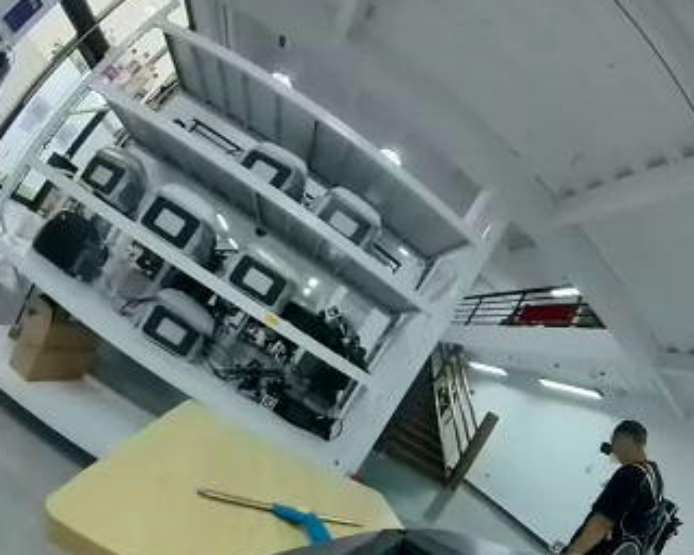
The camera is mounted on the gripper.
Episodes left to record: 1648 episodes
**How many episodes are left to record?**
There are 1648 episodes left to record.

**Which one is more distant from the lens: the squeegee seen at (270, 512) or the spot at pixel (664, 382)? Use a full sentence.**
Checking the squeegee seen at (270, 512) against the spot at pixel (664, 382), the farther from the camera turns out to be the spot at pixel (664, 382).

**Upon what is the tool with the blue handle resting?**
A pale yellow tabletop

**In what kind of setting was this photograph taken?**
An indoor workshop or warehouse

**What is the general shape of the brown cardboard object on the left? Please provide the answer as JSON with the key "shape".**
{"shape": "box"}

**Tell me the distance between the camera and the spot at pixel (319, 428). Answer in feet. No need to be exact. Use a full sentence.**
The camera is separated from the spot at pixel (319, 428) by 5 feet.

